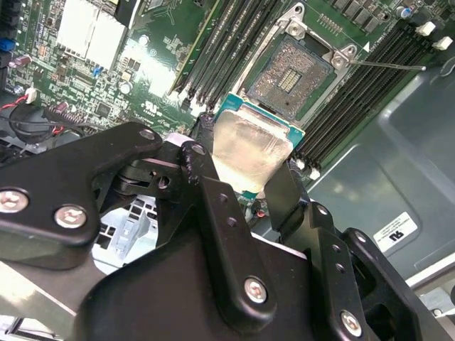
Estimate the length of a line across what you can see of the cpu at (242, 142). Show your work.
Real size ≈ 4.2 cm
Edges: (214, 124), (279, 167)
Size in pixels = √((279 − 214)² + (167 − 124)²) = 78 px
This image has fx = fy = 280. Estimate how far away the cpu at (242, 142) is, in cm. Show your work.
Distance = focal length × real size ÷ size in pixels = 280 × 4.2 ÷ 78 = 15.1 cm
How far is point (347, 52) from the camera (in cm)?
23.0
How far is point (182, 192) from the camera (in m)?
0.101
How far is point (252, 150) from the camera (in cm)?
14.4
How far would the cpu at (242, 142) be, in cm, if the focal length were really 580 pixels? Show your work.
Distance = focal length × real size ÷ size in pixels = 580 × 4.2 ÷ 78 = 31.2 cm
